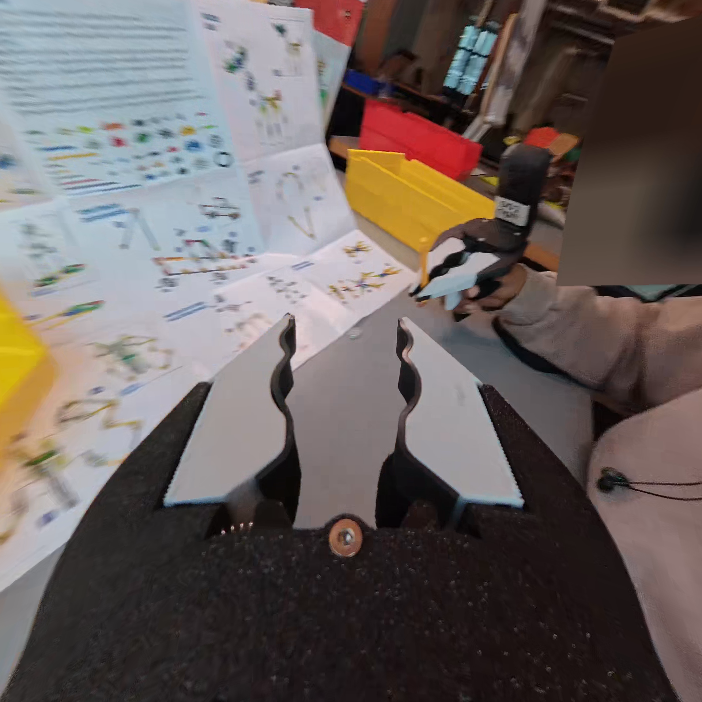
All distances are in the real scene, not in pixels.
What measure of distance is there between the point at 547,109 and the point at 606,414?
232.93 inches

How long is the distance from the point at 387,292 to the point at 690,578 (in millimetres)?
397

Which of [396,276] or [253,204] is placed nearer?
[253,204]

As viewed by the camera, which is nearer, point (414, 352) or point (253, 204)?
point (414, 352)

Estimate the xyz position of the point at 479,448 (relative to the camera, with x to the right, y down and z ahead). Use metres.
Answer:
(0.032, 0.024, 0.073)

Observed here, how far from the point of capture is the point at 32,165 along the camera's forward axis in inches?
10.02

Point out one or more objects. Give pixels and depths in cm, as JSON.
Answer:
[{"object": "grey table", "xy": [342, 399], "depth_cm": 29.5}]

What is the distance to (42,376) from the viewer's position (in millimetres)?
192

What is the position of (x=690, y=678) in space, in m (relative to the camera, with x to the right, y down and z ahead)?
(0.204, 0.197, 0.177)

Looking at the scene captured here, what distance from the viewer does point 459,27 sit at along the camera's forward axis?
170.07 inches

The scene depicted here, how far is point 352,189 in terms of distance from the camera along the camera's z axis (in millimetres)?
640

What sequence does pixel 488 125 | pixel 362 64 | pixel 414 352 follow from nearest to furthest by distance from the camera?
pixel 414 352 → pixel 488 125 → pixel 362 64

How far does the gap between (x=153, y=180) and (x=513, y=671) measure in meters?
0.427

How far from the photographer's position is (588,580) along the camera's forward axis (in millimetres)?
50

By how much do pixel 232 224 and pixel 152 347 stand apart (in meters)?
0.203

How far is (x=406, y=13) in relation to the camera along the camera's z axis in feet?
12.422

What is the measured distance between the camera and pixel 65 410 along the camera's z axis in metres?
0.214

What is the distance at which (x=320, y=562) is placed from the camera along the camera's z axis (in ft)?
0.160
